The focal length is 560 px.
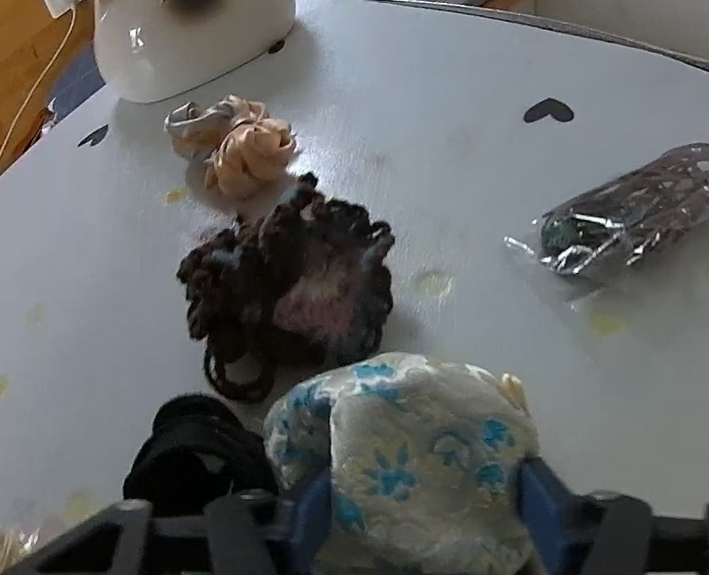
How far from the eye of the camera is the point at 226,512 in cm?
9.0

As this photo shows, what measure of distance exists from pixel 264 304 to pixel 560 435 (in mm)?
121

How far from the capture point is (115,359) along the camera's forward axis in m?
0.264

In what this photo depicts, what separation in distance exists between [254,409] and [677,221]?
20.1 cm

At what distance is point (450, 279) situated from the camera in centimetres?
24.6

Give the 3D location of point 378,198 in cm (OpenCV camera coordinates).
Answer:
(1.2, -4.6, 29.1)

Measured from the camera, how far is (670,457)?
0.171m

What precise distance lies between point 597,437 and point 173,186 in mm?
288

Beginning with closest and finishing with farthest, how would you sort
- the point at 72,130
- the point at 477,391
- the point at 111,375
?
the point at 477,391 → the point at 111,375 → the point at 72,130

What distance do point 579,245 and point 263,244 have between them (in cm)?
13.0

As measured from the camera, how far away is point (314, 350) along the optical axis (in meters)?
0.221

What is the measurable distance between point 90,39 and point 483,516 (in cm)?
116.1

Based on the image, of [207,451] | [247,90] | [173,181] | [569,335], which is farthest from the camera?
[247,90]

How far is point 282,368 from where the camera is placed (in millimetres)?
230

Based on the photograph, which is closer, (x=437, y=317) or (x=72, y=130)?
(x=437, y=317)

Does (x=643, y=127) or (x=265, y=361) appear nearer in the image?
(x=265, y=361)

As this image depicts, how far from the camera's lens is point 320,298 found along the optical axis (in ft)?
0.710

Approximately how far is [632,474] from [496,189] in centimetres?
15.8

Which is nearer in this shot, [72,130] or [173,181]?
[173,181]

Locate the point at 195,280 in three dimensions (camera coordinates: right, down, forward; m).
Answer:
(-0.061, -0.003, 0.211)

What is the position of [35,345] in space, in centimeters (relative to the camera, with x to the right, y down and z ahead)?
(-18.6, 2.9, 28.8)

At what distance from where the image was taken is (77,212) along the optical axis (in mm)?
363

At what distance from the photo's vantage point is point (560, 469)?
7.10 inches
